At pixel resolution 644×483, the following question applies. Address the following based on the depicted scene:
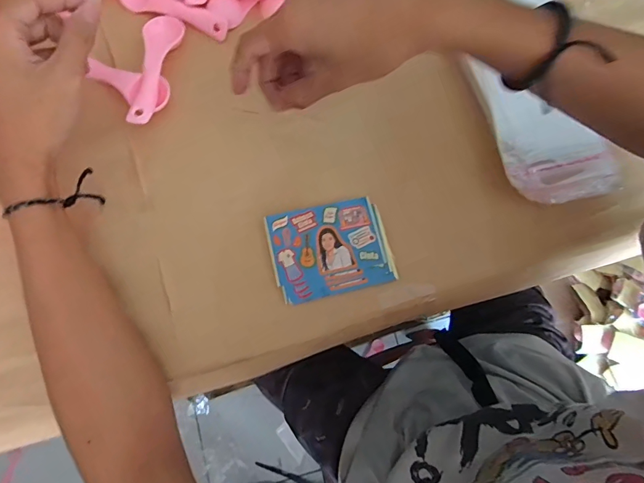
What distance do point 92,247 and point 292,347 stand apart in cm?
18.5

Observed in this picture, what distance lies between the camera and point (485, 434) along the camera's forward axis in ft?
1.43

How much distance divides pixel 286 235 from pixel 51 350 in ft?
0.62

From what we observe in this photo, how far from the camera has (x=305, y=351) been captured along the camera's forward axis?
0.35 meters

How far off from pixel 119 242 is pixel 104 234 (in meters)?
0.01

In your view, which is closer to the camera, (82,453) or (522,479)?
(82,453)

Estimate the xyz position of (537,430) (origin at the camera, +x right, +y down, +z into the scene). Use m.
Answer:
(0.216, 0.190, 0.425)

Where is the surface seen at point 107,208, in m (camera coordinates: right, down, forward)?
(-0.184, -0.028, 0.347)

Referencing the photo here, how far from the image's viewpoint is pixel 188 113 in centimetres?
36.5

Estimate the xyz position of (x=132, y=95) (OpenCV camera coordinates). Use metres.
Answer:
(-0.166, -0.127, 0.353)

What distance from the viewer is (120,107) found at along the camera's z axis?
358 millimetres

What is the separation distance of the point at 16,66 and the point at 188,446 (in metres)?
1.08

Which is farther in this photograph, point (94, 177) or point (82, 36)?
point (94, 177)

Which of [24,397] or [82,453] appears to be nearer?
[82,453]

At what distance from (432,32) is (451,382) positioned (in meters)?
0.43

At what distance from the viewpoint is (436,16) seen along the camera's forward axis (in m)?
0.25

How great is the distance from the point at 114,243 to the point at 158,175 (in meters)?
0.07

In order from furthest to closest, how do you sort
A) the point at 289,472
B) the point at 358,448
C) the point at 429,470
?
the point at 289,472, the point at 358,448, the point at 429,470

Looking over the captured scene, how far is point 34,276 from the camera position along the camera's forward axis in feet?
0.89

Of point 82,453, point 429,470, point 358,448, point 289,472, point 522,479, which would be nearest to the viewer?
point 82,453

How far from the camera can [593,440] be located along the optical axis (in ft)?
1.17

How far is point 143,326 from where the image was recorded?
0.33 meters

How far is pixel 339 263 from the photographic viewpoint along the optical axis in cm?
34.5
